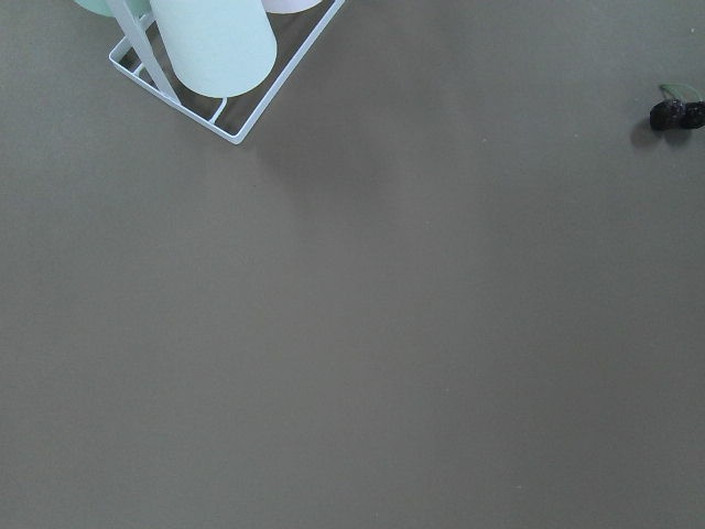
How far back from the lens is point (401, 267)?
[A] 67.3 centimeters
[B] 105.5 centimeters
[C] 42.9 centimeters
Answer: C
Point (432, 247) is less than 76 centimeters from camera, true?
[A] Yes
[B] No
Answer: A
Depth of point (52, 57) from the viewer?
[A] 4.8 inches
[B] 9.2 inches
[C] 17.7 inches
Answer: C
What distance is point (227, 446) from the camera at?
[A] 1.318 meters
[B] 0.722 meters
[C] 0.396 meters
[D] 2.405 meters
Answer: C
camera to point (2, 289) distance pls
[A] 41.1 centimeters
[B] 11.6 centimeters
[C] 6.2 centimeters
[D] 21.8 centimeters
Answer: A
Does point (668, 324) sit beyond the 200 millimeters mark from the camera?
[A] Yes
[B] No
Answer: A
